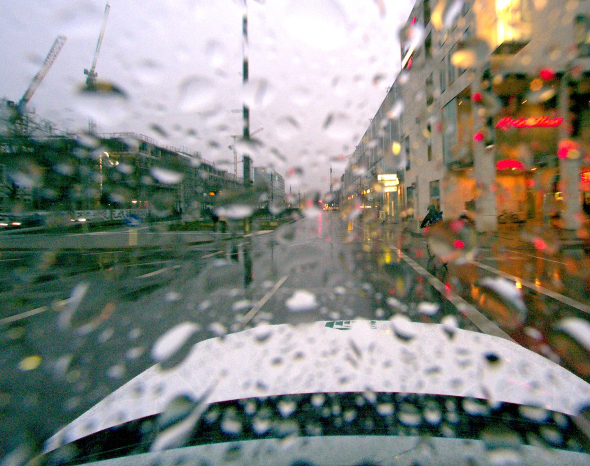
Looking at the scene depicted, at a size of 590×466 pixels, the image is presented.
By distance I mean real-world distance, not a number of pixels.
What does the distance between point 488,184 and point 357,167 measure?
14.1m

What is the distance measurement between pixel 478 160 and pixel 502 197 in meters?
7.46

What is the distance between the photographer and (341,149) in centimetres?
2891

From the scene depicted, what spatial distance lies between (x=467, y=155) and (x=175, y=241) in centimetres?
1855

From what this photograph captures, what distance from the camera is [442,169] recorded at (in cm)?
2231

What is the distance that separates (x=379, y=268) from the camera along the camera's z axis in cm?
2939

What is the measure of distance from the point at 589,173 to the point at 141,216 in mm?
33116

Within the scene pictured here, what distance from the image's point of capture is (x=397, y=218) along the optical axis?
28772 millimetres

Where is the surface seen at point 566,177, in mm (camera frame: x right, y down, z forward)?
(16063, -3163, 15847)

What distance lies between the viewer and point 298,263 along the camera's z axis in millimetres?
9042

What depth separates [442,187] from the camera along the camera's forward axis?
898 inches

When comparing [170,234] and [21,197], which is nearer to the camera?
[170,234]

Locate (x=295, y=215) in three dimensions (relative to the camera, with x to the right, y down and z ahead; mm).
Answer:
(350, -2223, 40939)

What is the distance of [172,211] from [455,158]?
18.0 meters

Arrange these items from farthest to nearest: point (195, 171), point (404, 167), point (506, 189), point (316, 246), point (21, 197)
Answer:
point (21, 197) > point (404, 167) > point (506, 189) > point (195, 171) > point (316, 246)

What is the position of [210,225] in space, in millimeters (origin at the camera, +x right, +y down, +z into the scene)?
(-6636, -678, 26889)

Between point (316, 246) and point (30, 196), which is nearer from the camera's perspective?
point (316, 246)

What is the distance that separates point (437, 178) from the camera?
2367 cm

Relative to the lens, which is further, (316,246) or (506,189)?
(506,189)

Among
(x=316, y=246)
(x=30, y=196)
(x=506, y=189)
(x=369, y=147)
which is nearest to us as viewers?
(x=316, y=246)

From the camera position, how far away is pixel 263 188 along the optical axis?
55.1 meters

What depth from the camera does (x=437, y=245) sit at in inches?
329

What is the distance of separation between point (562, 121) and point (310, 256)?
1790 centimetres
